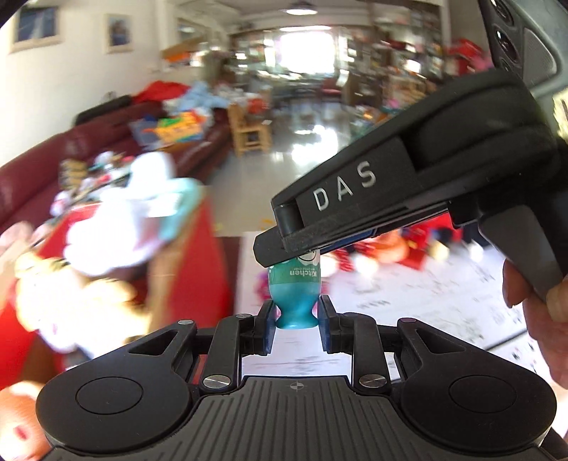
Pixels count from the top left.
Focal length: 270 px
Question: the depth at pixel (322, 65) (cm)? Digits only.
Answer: 414.6

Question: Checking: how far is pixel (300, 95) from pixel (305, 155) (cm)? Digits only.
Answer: 257.0

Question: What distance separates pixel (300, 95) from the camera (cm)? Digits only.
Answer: 444.5

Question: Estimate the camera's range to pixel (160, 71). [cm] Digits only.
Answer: 242.0

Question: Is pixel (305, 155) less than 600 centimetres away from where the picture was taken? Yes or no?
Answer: yes

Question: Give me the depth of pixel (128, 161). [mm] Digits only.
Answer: 1379

